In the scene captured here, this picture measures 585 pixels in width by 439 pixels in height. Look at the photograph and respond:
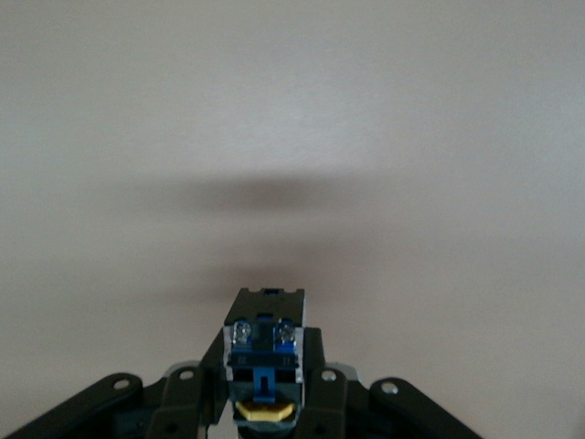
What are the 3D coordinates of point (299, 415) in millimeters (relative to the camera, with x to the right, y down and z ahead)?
(1, 51, 92)

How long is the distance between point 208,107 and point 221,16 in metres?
0.07

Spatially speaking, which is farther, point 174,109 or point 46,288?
point 46,288

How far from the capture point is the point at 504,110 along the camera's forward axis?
0.30m

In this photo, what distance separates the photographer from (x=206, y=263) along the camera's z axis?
0.31 metres

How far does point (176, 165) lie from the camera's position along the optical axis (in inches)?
11.65

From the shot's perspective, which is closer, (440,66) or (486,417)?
(440,66)

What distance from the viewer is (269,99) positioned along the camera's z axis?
289 millimetres

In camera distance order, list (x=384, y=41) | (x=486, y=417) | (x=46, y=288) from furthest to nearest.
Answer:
(x=486, y=417) → (x=46, y=288) → (x=384, y=41)

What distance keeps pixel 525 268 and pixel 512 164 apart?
9.9cm

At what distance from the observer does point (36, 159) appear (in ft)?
0.95

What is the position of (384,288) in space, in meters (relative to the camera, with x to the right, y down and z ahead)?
(0.082, 0.062, 0.324)

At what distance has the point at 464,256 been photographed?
322mm

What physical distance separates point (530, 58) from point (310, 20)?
18.7 centimetres

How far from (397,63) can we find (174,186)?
0.21 m

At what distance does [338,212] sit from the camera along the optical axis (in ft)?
1.01

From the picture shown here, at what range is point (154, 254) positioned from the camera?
30.9cm
